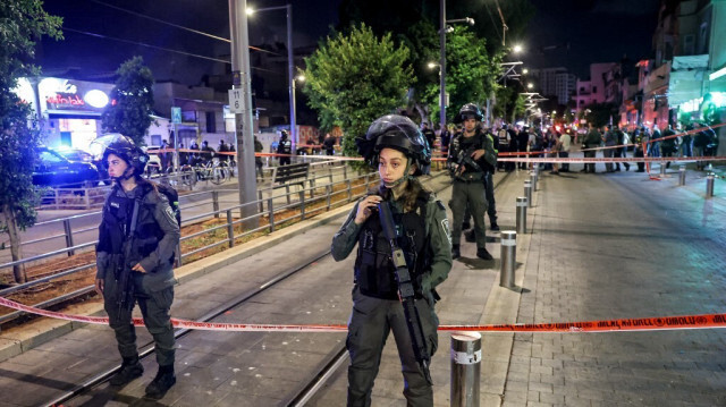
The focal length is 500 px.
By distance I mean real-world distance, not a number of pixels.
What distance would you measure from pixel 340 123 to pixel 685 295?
1167 centimetres

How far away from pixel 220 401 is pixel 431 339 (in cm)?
192

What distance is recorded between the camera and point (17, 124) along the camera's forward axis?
5.92 meters

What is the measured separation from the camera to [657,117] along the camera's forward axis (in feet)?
146

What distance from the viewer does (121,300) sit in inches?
148

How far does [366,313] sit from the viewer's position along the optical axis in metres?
2.84

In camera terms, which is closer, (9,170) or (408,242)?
(408,242)

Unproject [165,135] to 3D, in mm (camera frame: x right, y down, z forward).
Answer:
(-13346, -4589, 33781)

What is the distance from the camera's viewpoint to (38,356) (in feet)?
15.3

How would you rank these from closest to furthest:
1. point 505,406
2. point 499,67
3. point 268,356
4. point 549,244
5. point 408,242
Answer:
point 408,242 → point 505,406 → point 268,356 → point 549,244 → point 499,67

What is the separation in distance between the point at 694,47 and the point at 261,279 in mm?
37243

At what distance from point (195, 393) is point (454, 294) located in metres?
3.23

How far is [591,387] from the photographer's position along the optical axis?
12.5 ft

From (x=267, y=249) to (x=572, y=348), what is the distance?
558cm

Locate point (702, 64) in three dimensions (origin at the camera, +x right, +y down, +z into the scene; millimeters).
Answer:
(19251, -7906, 28391)

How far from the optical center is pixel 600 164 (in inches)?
1016

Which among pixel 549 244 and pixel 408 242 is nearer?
pixel 408 242

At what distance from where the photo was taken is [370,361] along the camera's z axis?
9.31 ft

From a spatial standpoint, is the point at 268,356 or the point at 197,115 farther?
the point at 197,115

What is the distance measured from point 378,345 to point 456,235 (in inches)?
187

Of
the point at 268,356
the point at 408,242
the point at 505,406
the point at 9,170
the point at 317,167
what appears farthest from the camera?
the point at 317,167

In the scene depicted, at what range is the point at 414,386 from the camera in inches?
111

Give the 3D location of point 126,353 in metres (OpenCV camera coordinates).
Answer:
(-1.90, 1.20, 4.03)
